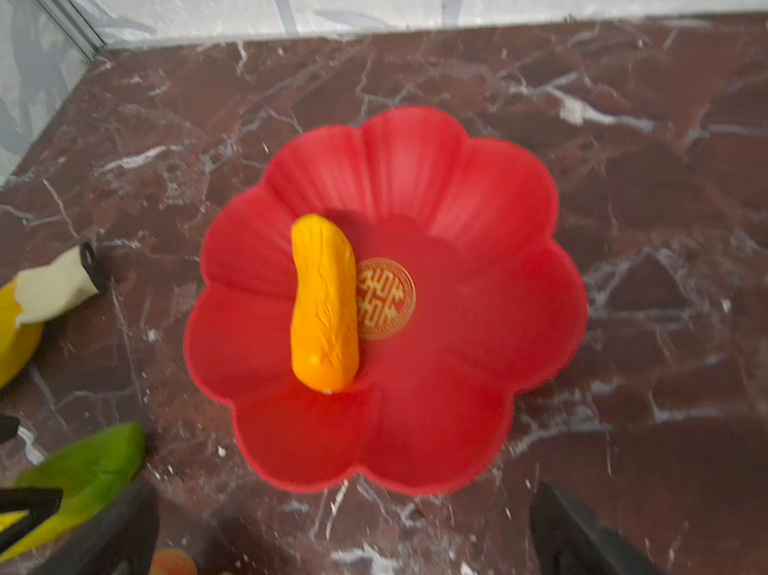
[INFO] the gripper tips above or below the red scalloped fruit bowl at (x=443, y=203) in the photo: below
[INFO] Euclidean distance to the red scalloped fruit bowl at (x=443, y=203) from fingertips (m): 0.24
